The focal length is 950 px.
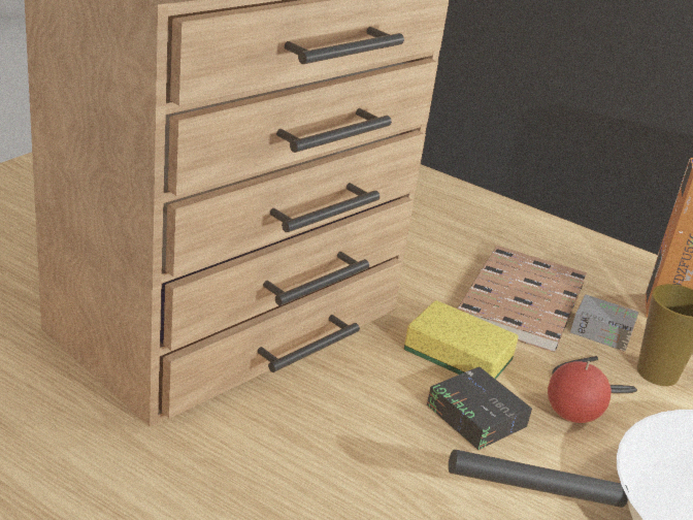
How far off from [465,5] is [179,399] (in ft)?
3.164

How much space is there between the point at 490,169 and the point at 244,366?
857 millimetres

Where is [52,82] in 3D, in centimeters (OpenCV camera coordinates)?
(-26.9, -16.3, 87.9)

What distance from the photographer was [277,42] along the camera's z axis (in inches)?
32.21

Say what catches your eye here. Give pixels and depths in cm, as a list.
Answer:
- sponge (460, 340): 106.9 cm
- cup (672, 332): 105.7 cm
- book (525, 296): 120.4 cm

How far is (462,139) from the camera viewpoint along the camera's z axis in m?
1.723

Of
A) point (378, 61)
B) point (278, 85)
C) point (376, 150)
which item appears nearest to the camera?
point (278, 85)

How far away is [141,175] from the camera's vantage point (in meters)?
0.816

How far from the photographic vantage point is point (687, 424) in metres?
0.990

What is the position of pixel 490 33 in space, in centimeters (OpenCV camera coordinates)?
(24.5, -38.6, 161.5)

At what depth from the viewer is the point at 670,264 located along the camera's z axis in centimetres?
118.3

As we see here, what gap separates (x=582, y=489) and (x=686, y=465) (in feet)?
0.579

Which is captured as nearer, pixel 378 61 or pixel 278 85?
pixel 278 85

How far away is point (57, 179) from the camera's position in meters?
0.927

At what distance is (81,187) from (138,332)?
14.6 centimetres

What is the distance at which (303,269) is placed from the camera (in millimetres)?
986

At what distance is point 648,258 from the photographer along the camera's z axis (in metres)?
1.369
